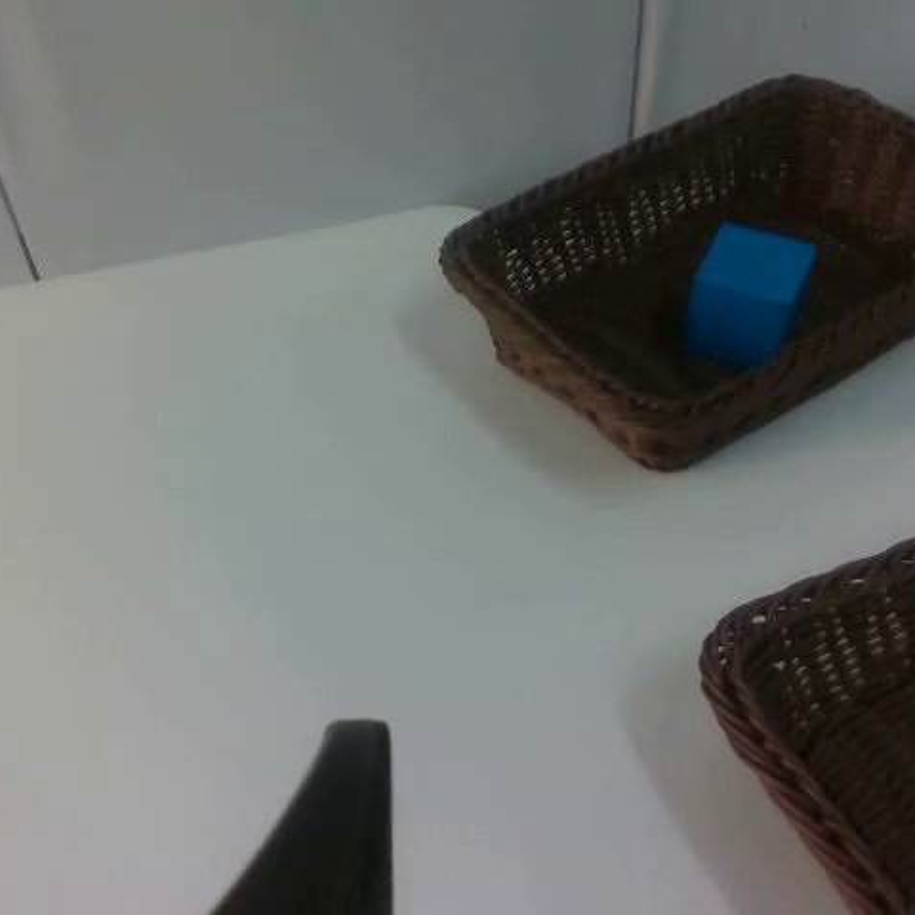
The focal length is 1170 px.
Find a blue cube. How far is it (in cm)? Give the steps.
Pixel: (750, 281)
Edges: (725, 363), (765, 234)
Span in pixels = sqrt((765 - 725)^2 + (363 - 234)^2) = 135 px
Real span ≈ 6.9 cm
Depth = focal length * real span / span in pixels = 1170 * 6.9 / 135 = 59.8 cm
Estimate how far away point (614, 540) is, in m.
0.570
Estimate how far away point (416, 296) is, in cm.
71.4
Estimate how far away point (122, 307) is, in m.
0.727
